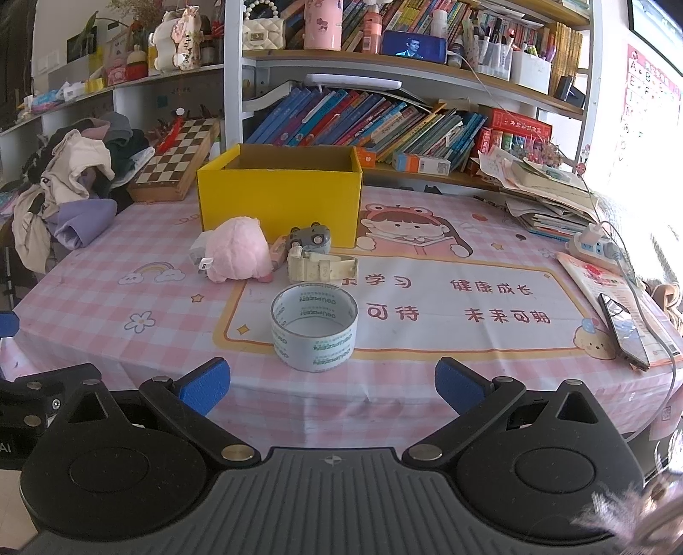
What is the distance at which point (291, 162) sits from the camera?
23.84 inches

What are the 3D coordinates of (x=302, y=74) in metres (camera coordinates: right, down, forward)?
(-0.087, -0.651, 0.833)

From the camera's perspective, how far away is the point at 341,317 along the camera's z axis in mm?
338

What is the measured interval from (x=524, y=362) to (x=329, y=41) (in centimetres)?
72.2

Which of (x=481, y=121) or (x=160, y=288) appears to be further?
(x=481, y=121)

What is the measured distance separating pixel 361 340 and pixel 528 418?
258 millimetres

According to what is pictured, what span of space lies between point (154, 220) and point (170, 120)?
0.56m

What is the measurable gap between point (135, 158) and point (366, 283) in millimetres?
676

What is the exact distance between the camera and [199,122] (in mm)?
723

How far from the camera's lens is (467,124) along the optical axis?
0.73 m

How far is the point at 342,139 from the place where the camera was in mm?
781

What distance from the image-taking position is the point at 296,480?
4.7cm

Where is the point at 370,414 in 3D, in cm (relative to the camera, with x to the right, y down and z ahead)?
(3.8, 12.3, 28.1)

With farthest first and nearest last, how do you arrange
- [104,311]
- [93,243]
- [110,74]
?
[110,74]
[93,243]
[104,311]

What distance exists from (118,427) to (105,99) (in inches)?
54.59

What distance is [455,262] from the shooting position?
0.47 m

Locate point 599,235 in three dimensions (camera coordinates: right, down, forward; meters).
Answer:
(0.545, -0.100, 0.466)

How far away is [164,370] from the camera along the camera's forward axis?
0.904 feet

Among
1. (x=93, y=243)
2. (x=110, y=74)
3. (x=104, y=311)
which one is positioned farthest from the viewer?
(x=110, y=74)

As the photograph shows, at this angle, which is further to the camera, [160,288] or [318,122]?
[318,122]

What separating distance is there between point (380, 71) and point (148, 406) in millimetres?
983

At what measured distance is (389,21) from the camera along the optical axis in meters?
0.59

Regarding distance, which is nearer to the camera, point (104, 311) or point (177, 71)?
point (104, 311)
